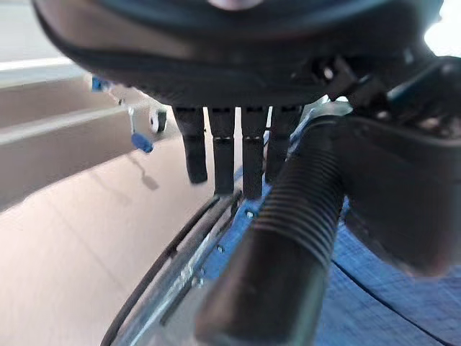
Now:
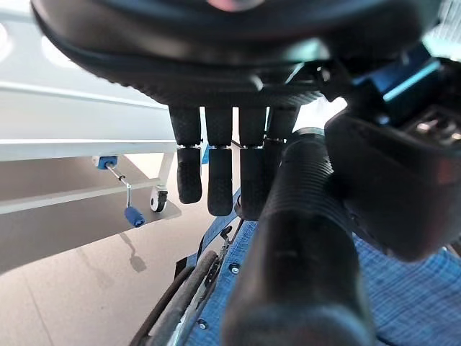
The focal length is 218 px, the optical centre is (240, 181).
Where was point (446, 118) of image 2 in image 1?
on the gripper
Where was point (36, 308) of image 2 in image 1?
[67, 225]
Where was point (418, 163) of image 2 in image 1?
on the gripper
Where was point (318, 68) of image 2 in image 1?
on the gripper
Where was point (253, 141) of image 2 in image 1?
moved
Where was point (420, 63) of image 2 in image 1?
on the gripper
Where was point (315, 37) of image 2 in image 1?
on the gripper
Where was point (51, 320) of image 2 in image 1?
[84, 234]
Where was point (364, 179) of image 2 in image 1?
on the gripper
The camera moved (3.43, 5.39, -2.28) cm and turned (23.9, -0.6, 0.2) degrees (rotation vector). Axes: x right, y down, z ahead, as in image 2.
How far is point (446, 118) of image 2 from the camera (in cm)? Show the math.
In image 1: it moves with the camera, so can't triangulate
Estimated depth ≈ 5.1 cm
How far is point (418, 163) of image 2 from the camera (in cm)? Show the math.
In image 1: it moves with the camera, so can't triangulate
Estimated depth ≈ 4.7 cm
